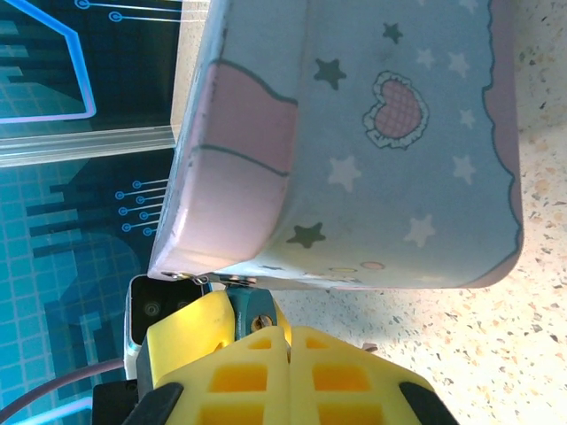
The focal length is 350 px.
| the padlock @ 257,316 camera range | 115 mm |
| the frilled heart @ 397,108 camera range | 73 mm |
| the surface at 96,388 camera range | 158 mm |
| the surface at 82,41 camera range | 513 mm |
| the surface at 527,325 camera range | 126 mm |
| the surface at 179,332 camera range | 122 mm |
